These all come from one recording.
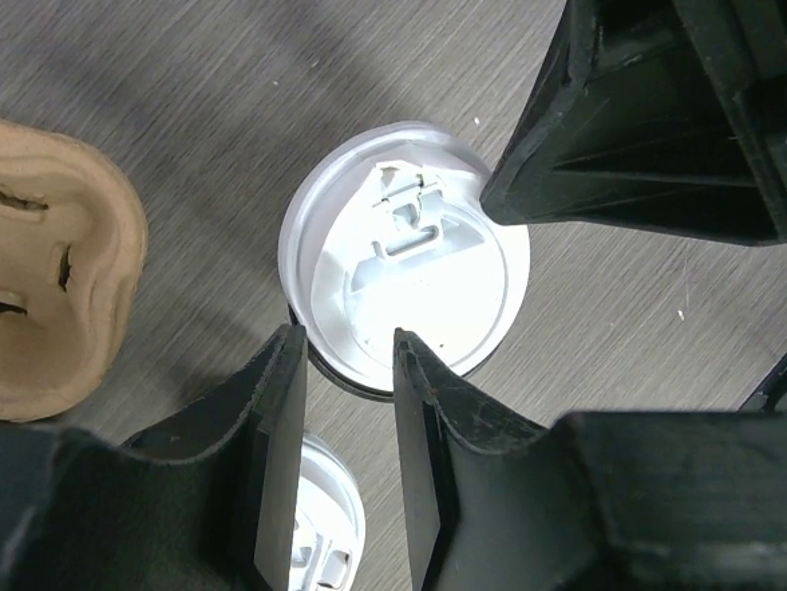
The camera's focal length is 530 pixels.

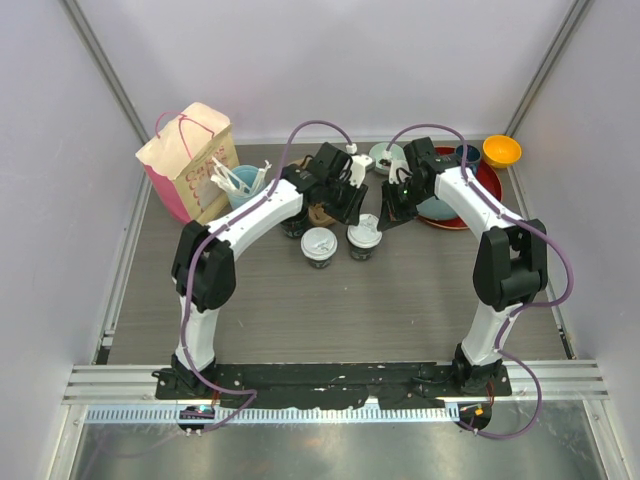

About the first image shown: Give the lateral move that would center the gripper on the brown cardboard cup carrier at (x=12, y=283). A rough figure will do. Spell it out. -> Six inches to the left
